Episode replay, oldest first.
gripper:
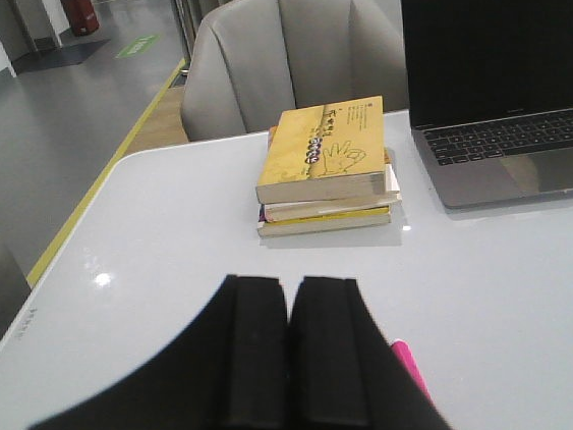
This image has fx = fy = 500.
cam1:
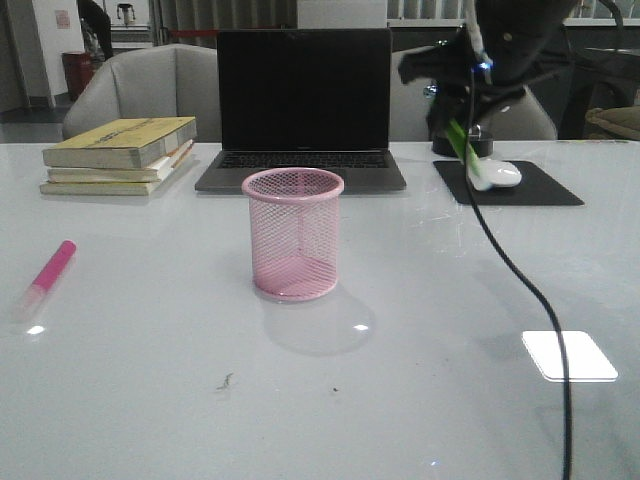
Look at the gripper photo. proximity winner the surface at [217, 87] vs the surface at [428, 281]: surface at [428, 281]
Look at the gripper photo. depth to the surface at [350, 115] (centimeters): 67
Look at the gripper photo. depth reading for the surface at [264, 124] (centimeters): 110
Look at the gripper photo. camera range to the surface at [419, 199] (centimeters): 60
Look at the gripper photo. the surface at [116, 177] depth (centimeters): 79
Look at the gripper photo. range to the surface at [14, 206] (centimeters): 245
